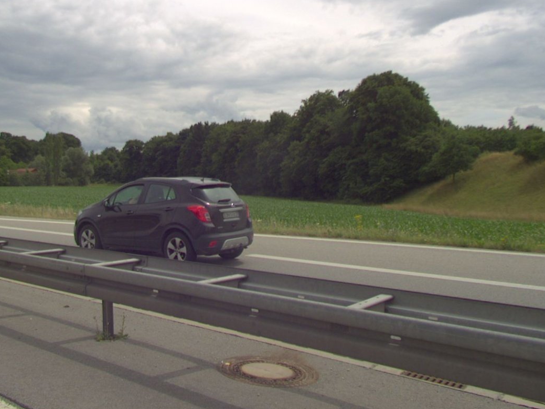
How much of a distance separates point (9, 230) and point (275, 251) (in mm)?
11620

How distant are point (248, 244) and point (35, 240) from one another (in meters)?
7.82

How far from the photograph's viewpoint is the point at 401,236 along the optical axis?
1437cm

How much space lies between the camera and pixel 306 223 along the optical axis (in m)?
8.90

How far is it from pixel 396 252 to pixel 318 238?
3.65 metres

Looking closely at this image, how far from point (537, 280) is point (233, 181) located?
499 centimetres

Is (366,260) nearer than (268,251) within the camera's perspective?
No

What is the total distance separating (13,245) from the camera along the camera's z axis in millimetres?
12605

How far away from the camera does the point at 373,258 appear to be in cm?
1122

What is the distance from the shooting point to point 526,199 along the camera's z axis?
76619 mm

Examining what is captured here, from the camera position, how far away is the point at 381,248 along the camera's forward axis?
12.6 metres

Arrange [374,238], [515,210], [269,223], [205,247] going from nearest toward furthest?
[269,223] → [205,247] → [374,238] → [515,210]

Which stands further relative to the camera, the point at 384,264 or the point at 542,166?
the point at 542,166

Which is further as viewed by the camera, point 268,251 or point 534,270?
point 534,270

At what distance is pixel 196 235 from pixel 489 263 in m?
5.55

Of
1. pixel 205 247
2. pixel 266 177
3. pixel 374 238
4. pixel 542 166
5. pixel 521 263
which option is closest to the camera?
pixel 205 247

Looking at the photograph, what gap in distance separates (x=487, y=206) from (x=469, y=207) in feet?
10.2

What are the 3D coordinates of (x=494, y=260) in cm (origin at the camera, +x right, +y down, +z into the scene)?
(422, 103, 1113)

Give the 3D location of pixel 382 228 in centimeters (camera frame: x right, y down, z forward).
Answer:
(319, 66, 1658)

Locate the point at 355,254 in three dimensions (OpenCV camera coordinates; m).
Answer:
(1.72, 1.02, 11.80)

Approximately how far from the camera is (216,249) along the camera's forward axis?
29.7 feet

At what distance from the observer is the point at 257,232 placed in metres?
8.47

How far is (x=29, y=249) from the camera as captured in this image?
11.7 metres
